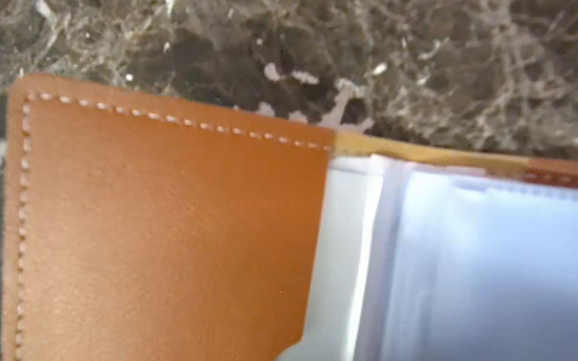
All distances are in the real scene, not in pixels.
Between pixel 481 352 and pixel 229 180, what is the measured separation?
0.06 metres

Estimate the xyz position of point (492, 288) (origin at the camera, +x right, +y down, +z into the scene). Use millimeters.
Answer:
(39, 19, 80)

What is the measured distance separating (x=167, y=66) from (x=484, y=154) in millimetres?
86

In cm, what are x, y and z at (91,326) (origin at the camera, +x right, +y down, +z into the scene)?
(-3.9, 2.8, 8.7)

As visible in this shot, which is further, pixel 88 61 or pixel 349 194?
pixel 88 61

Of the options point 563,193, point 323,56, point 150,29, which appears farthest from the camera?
point 150,29

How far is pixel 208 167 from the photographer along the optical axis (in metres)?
0.09

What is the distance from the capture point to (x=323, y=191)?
0.291 ft

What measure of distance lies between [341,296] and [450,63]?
0.05 meters

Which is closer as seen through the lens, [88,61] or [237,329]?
[237,329]

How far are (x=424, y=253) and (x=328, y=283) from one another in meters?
0.02

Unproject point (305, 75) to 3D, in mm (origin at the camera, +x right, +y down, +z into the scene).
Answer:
(4, -23, 112)

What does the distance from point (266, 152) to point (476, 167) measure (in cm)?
4.2

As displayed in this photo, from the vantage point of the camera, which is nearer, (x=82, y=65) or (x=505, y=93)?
(x=505, y=93)

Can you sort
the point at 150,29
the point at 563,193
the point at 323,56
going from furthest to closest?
the point at 150,29, the point at 323,56, the point at 563,193

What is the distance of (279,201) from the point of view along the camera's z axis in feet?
0.29

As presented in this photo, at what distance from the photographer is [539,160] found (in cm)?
8.9

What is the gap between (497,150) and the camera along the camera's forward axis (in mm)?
93

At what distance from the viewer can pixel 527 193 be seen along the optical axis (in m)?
0.08

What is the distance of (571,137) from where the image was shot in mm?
88

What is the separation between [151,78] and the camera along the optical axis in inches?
5.11

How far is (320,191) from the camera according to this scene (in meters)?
0.09

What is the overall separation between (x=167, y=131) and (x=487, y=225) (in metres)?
0.06
